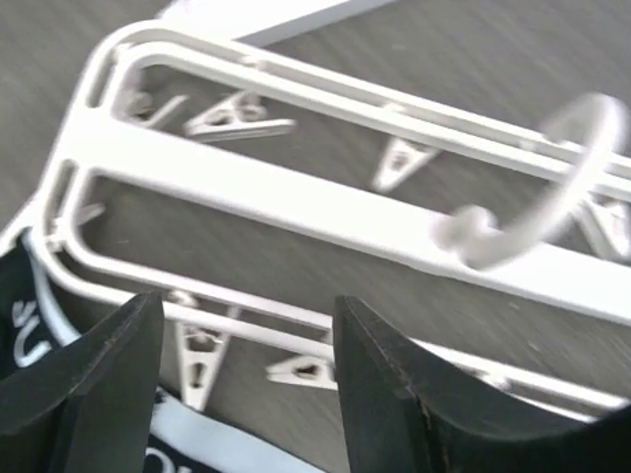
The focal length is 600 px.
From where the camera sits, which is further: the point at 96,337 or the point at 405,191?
the point at 405,191

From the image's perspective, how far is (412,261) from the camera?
27.6cm

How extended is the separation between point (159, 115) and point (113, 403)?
0.749ft

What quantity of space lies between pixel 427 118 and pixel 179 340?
0.162 m

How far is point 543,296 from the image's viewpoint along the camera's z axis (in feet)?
0.937

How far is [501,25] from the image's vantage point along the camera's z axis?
0.349 m

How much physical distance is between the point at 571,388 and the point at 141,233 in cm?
22.2

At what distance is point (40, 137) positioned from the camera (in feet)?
0.973

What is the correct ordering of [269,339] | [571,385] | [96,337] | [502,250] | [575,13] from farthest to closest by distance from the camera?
[575,13], [571,385], [269,339], [502,250], [96,337]

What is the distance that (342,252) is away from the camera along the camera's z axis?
30.4 cm

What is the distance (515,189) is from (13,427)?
300 millimetres

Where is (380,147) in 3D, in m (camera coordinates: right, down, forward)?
(0.034, -0.047, 0.321)

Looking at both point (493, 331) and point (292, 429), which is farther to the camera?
point (493, 331)

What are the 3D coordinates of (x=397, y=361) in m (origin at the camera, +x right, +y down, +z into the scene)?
(0.013, 0.021, 0.100)

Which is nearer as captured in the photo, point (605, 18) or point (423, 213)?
point (423, 213)

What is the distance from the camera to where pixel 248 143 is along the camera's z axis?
31.1 centimetres

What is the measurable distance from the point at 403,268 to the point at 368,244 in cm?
4.4

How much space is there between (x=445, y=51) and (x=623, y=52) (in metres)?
0.104

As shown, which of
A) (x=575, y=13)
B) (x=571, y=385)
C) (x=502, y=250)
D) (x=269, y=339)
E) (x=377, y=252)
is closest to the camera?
(x=502, y=250)

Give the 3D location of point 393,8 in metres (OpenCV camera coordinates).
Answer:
(0.043, -0.130, 0.343)

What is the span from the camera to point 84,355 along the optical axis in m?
0.097

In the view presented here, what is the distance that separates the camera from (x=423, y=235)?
0.896 feet

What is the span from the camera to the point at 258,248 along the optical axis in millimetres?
299
